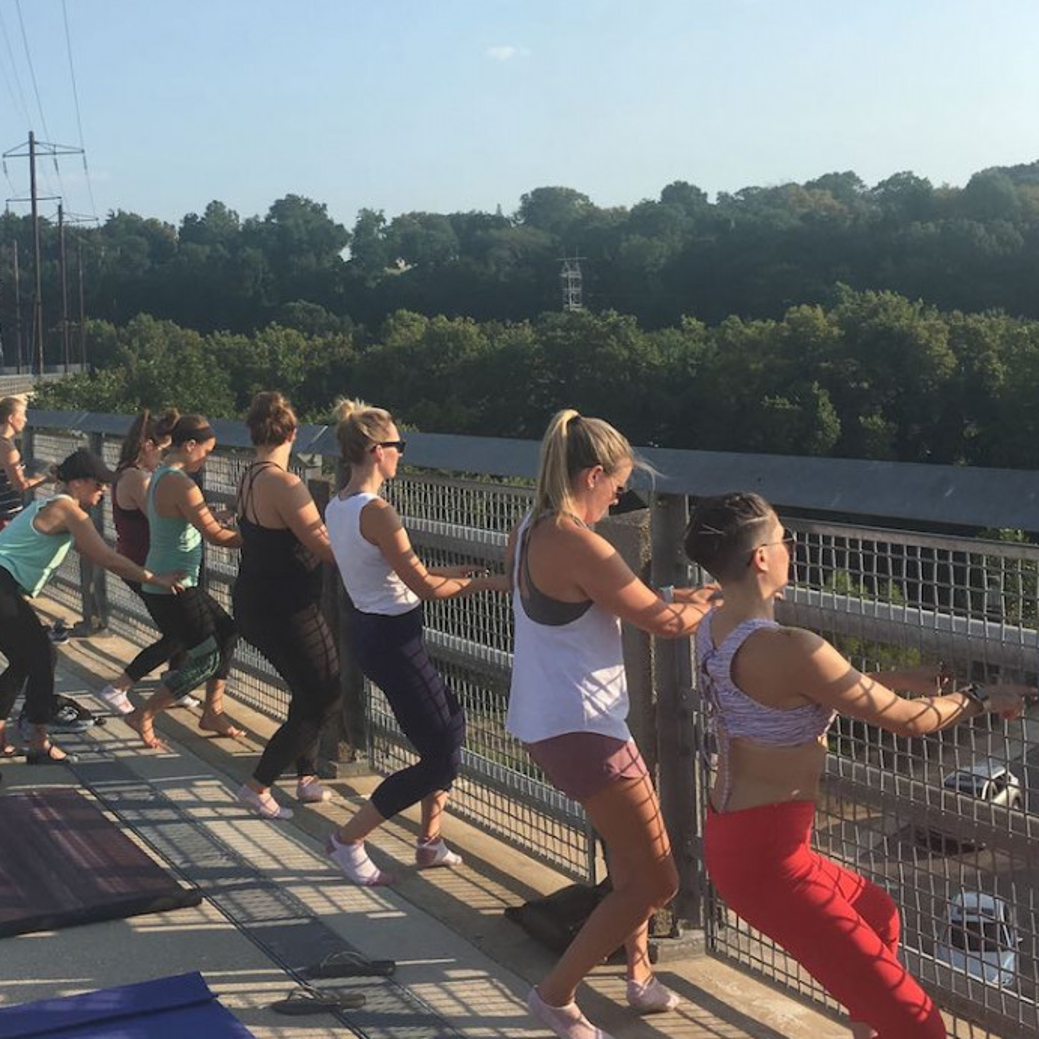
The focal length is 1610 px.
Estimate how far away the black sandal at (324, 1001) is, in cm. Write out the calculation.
Edges: (270, 1005), (366, 999)
Physical size ≈ 28.6 cm
Apparent size = sqrt((366 - 270)^2 + (1005 - 999)^2) = 96 px
Depth = focal length * physical size / apparent size = 1610 * 28.6 / 96 = 479.6 cm
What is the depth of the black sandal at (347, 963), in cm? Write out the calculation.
Edges: (298, 970), (397, 968)
Physical size ≈ 30.8 cm
Apparent size = sqrt((397 - 298)^2 + (970 - 968)^2) = 99 px
Depth = focal length * physical size / apparent size = 1610 * 30.8 / 99 = 500.9 cm
